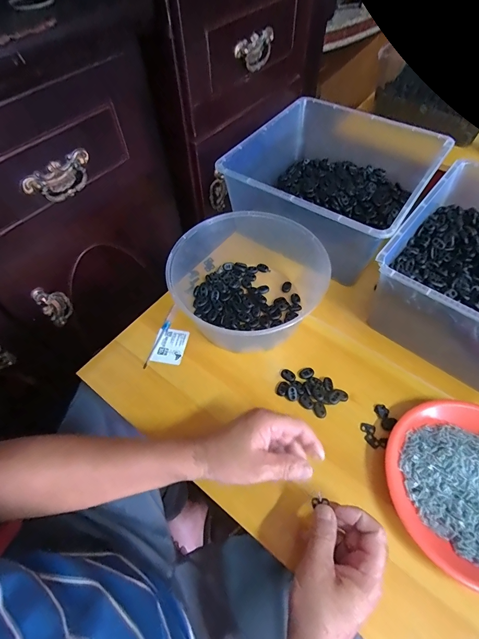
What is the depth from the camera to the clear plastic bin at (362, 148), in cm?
59.3
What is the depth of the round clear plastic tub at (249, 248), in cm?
52.6
